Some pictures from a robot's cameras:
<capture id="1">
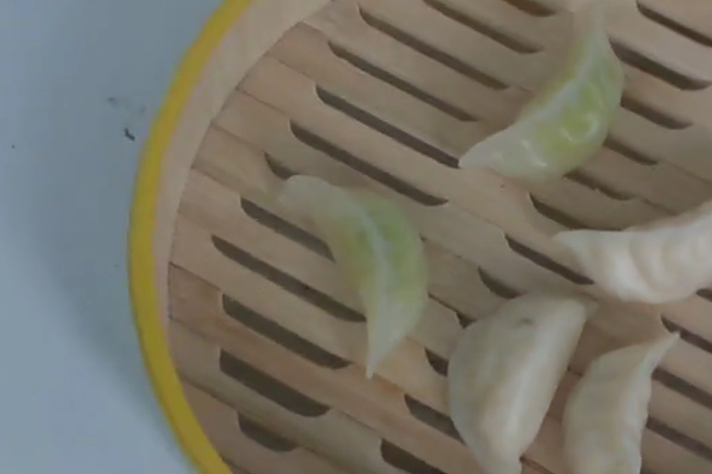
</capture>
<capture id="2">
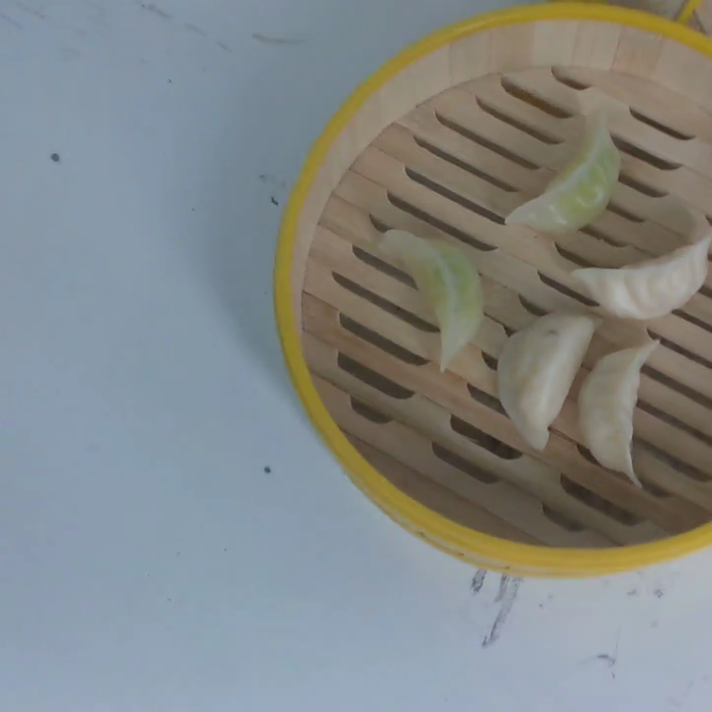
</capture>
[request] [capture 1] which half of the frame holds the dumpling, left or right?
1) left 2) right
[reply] 2) right
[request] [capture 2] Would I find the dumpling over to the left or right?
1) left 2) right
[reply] 2) right
